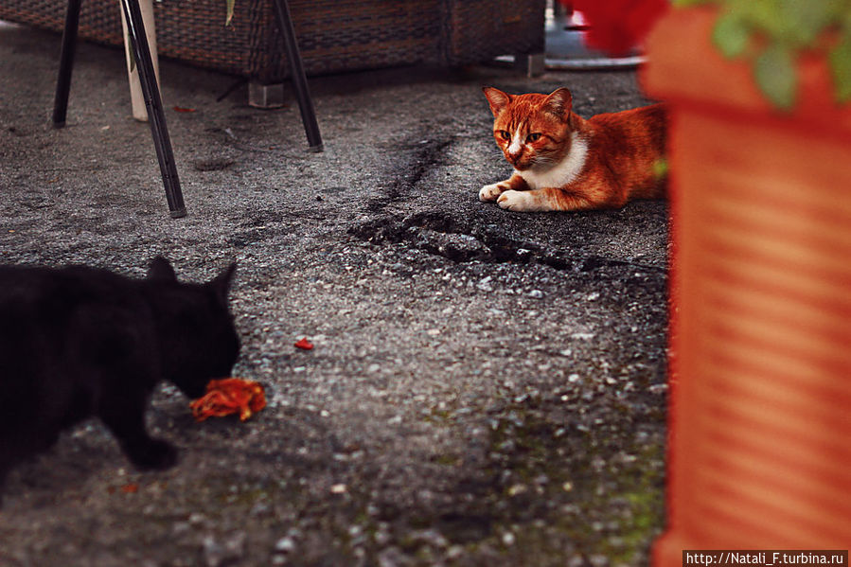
Compare the depth of the small red scrap on ground at (229,399) and the ginger cat at (574,153). Which is farther? Use a full sentence. Answer: Comparing the small red scrap on ground at (229,399) with the ginger cat at (574,153), the object at greater depth is the ginger cat.
Quick one: is the ginger cat at (574,153) under 0.4 m wide? (yes/no) Answer: yes
